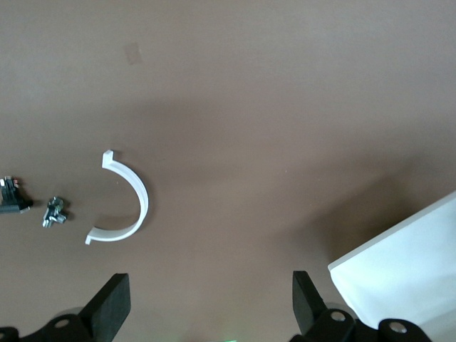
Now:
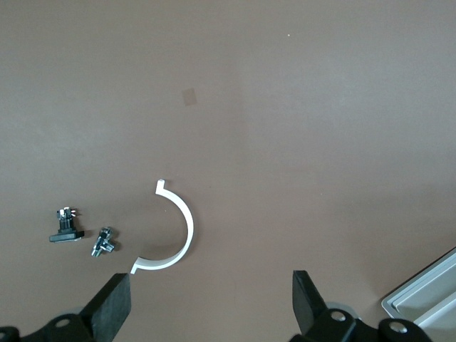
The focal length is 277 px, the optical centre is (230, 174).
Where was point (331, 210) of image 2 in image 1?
[295, 188]
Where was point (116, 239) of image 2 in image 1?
[68, 209]
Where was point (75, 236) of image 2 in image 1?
[21, 207]
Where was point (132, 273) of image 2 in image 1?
[87, 244]
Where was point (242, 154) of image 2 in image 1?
[198, 125]
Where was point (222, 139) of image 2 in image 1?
[175, 106]
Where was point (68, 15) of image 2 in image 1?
out of view
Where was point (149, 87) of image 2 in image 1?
[84, 40]
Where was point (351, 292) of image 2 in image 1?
[309, 264]
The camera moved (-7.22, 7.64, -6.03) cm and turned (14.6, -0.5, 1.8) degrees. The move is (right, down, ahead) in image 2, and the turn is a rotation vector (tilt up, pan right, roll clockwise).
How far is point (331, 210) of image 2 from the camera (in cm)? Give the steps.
Match in image 1: (295, 188)
Lens distortion: small
Without the rotation = (295, 188) rotated by (-14.6, 0.5, -1.8) degrees = (302, 259)
Shift in y = 259 - 210 = 49 px
Pixels from centre = 259 - 174 = 85 px
Depth = (focal length × move down - pixels from centre × move ahead) / shift = (277 × 7.64 - 85 × (-6.03)) / 49 = (2116.28 - (-512.55)) / 49 = 2628.83 / 49 = 53.6 cm
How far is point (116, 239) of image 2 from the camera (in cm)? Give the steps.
Match in image 1: (68, 209)
Lens distortion: small
Without the rotation = (68, 209) rotated by (-14.6, 0.5, -1.8) degrees = (62, 290)
Shift in x = 62 - 116 = -54 px
Pixels from centre = 62 - 230 = -168 px
Depth = (focal length × move right - pixels from centre × move ahead) / shift = (277 × (-7.22) - (-168) × (-6.03)) / (-54) = (-1999.94 - 1013.04) / (-54) = -3012.98 / (-54) = 55.8 cm
